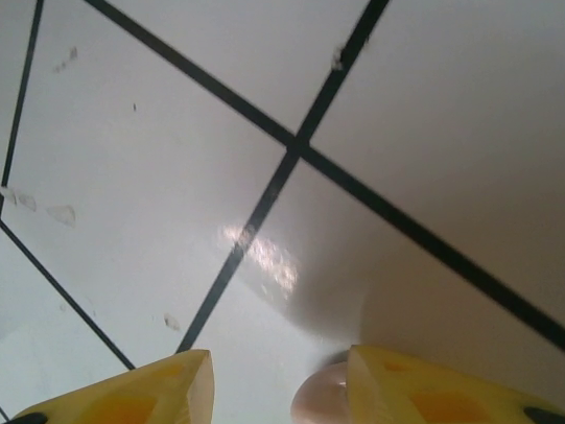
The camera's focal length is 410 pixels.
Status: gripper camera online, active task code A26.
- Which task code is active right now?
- The active task code is A26.
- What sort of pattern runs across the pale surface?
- Dark straight lines cross it like a grid of tiles.
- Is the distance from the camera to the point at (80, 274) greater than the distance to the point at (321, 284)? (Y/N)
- Y
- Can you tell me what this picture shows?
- It's a close view of a pale, shiny surface crossed by dark lines, with two yellow gripper fingers at the bottom and a partly hidden pinkish, rounded object between them.
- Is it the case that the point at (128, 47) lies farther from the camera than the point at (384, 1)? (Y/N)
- Y
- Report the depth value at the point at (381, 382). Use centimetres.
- 7.1 centimetres
